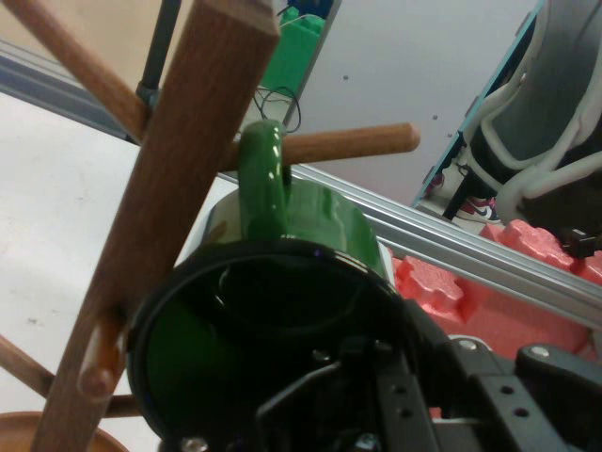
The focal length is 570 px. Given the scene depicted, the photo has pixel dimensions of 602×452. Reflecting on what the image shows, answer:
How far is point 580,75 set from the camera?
130.3 centimetres

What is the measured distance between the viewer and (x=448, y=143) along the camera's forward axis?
110.3 cm

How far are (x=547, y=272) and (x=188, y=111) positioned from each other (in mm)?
1020

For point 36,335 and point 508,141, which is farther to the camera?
point 508,141

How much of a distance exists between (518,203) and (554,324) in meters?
0.35

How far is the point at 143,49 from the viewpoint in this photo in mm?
901

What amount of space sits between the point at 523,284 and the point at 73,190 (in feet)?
2.55

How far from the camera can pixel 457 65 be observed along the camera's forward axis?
1019mm

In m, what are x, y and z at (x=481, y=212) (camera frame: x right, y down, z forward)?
(0.672, -0.048, 2.137)

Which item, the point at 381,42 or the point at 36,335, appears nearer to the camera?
the point at 36,335

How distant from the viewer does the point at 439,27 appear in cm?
98.7

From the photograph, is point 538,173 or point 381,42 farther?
point 538,173

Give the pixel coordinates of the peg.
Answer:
(348, 143)

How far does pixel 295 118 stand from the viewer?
3.660 ft

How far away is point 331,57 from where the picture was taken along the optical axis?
1.04 m

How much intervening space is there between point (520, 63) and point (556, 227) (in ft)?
1.81

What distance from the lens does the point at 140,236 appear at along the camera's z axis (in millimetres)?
152

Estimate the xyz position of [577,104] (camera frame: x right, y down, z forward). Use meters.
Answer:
(0.633, -0.276, 1.319)
